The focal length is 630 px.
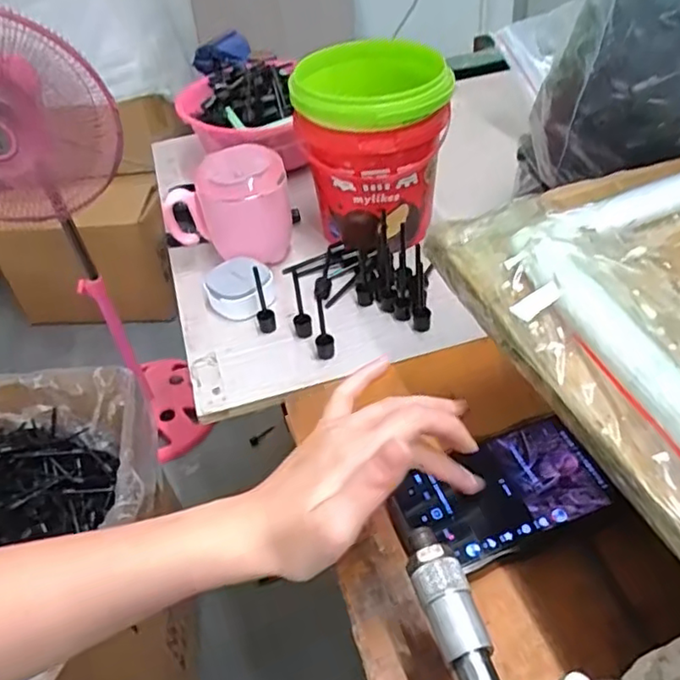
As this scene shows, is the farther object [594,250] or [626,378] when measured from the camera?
[594,250]

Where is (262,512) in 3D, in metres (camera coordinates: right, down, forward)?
(-0.040, 0.089, 0.325)

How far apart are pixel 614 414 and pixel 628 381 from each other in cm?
1.6

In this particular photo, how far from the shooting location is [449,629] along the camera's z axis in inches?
10.54

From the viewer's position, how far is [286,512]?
313 millimetres

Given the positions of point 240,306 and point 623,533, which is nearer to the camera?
point 623,533

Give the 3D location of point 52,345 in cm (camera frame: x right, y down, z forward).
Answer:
(-78.2, 1.5, 172.1)

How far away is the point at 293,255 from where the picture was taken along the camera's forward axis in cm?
59.2

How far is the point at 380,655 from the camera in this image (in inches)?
12.91

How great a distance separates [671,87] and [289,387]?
1.069 ft

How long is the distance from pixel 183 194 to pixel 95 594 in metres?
0.347

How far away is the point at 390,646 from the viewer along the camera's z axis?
33.0 cm

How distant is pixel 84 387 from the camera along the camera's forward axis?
2.950ft

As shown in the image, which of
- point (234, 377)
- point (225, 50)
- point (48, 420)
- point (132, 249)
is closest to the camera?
point (234, 377)

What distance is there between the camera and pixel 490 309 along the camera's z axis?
32.5 cm

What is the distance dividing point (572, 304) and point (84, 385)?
76.7 centimetres

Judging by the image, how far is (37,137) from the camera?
0.921 metres

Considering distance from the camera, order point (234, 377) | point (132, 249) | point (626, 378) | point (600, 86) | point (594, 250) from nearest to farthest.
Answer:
point (626, 378) < point (594, 250) < point (600, 86) < point (234, 377) < point (132, 249)

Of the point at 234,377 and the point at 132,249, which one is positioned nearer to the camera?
the point at 234,377

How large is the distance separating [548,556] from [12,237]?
1.478 metres

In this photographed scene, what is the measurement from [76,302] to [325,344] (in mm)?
1316

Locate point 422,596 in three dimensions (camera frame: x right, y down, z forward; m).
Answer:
(0.037, 0.114, 0.279)

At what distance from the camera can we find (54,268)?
60.35 inches
